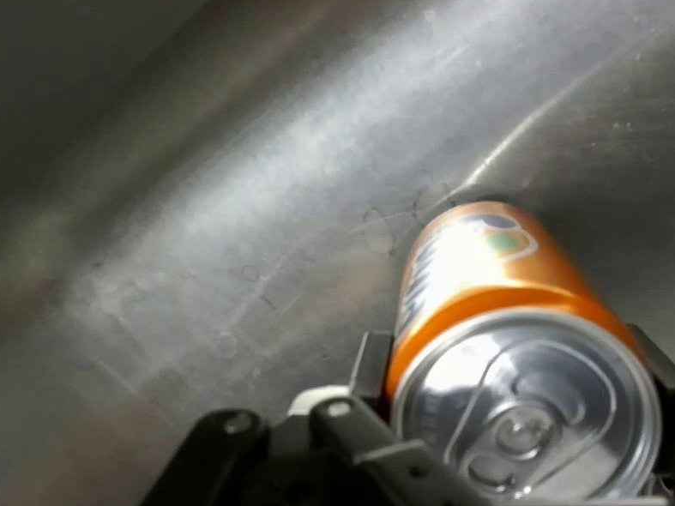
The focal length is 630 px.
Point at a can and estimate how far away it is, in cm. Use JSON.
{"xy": [521, 389], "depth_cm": 13.4}
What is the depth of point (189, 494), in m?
0.098
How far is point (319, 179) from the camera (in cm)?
21.2
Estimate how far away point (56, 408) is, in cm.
22.1
